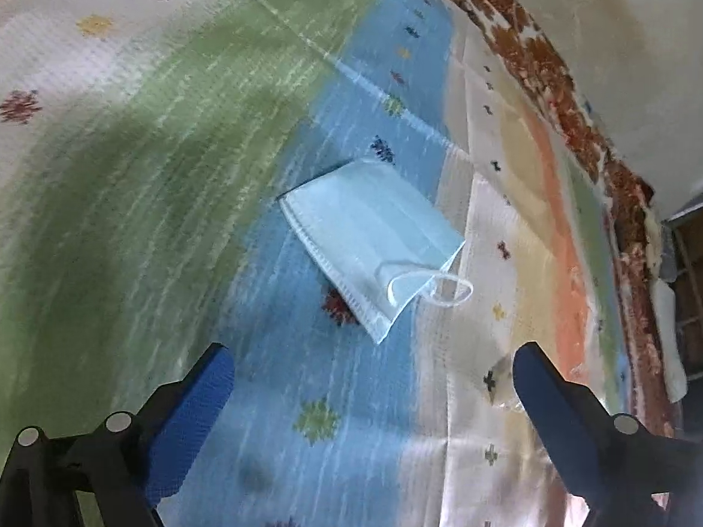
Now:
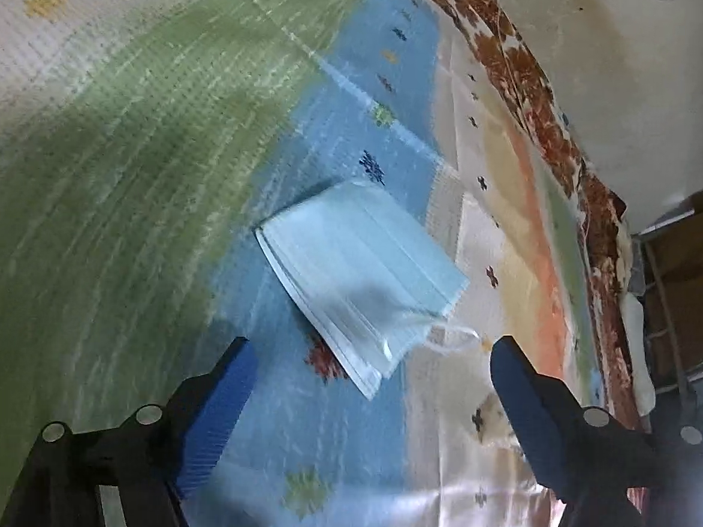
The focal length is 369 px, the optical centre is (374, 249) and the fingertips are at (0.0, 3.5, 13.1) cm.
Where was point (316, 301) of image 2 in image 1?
[331, 257]
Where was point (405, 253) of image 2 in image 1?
[406, 216]
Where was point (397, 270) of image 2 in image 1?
[400, 230]
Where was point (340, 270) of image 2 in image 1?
[351, 231]
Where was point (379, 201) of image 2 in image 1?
[384, 175]
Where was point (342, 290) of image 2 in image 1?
[353, 248]
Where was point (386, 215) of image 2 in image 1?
[390, 186]
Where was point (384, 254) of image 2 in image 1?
[388, 217]
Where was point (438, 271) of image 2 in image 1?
[436, 231]
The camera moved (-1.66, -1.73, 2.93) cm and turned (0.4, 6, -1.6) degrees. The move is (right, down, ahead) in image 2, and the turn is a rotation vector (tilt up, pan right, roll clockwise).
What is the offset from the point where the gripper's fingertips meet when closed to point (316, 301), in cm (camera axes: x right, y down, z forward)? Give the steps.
In image 1: (331, 257)
Lens distortion: small
Corrected for the turn = (331, 257) rotated by (-0.4, -6, 1.6) degrees = (291, 258)
Disparity in y = 258 − 301 = -43 px
Pixels from centre = 258 − 249 = 9 px
Depth = (focal length × move down − pixels from centre × move ahead) ÷ disparity = (369 × (-1.73) − 9 × 2.93) ÷ (-43) = (-638.37 − 26.37) ÷ (-43) = -664.74 ÷ (-43) = 15.5 cm
Right of the camera = (x − centre x) × depth ÷ focal length = (316 − 374) × 15.5 ÷ 369 = -2.4 cm
Down from the camera = (y − centre y) × depth ÷ focal length = (301 − 249) × 15.5 ÷ 369 = 2.2 cm
Offset = (right, down, depth) − fingertips = (-2.4, 2.2, 15.5) − (0.0, 3.5, 13.1) = (-2.4, -1.3, 2.4) cm
Between the fingers? no
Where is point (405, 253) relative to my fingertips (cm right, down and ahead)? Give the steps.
In image 1: (406, 216)
Lens distortion: small
Corrected for the turn = (406, 216) rotated by (-0.4, -6, 1.6) degrees = (368, 219)
Disparity in x = 368 − 405 = -37 px
Pixels from centre = 368 − 374 = -6 px
Depth = (focal length × move right − pixels from centre × move ahead) ÷ disparity = (369 × (-1.66) − (-6) × 2.93) ÷ (-37) = (-612.54 − (-17.58)) ÷ (-37) = -594.96 ÷ (-37) = 16.1 cm
Right of the camera = (x − centre x) × depth ÷ focal length = (405 − 374) × 16.1 ÷ 369 = 1.4 cm
Down from the camera = (y − centre y) × depth ÷ focal length = (253 − 249) × 16.1 ÷ 369 = 0.2 cm
Offset = (right, down, depth) − fingertips = (1.4, 0.2, 16.1) − (0.0, 3.5, 13.1) = (1.4, -3.3, 3.0) cm
Between the fingers? no
